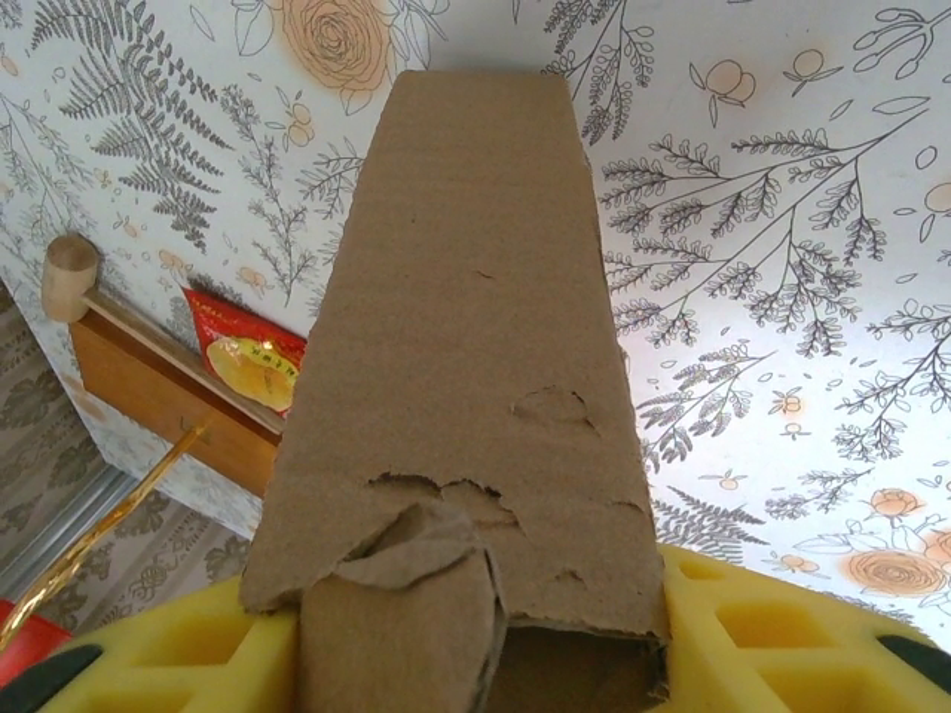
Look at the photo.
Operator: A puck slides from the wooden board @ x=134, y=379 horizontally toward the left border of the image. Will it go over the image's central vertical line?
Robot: No
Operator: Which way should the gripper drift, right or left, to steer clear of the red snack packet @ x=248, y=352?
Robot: Right
